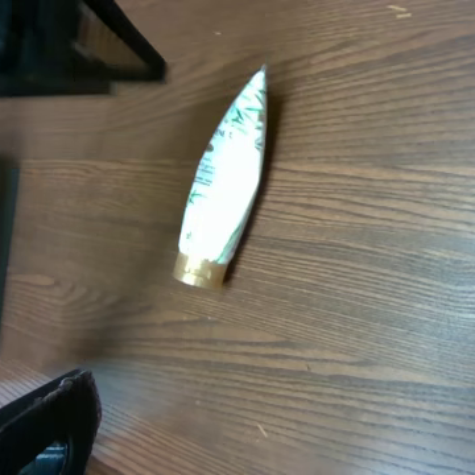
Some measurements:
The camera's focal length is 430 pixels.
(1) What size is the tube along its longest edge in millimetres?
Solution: 215mm
